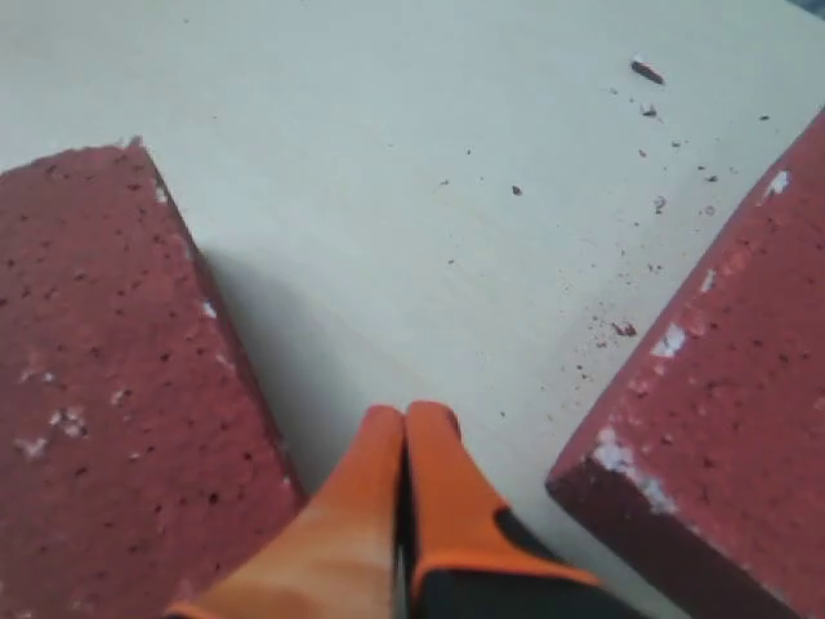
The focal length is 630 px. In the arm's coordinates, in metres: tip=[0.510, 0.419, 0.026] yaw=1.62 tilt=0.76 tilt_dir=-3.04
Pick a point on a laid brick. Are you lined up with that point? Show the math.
Laid brick: pixel (722, 413)
Going straight down, the gripper lands at: (413, 477)
Error right in the image ~ 0.057 m
Error up in the image ~ 0.007 m
Image right, in the arm's axes = (cos(yaw), sin(yaw)) = (cos(1.62), sin(1.62)) = (-0.049, 0.999)
Image up, in the arm's axes = (-sin(yaw), cos(yaw)) = (-0.999, -0.049)
Move = error right * image right + error up * image up = 0.057 * (-0.049, 0.999) + 0.007 * (-0.999, -0.049) = (-0.010, 0.057) m
Goal = tip + move = (0.510, 0.419) + (-0.010, 0.057) = (0.500, 0.476) m
Length of the move = sqrt((-0.010)**2 + 0.057**2) = 0.058 m
Lined up (within 0.02 m)? 0.058 >= 0.02, so no
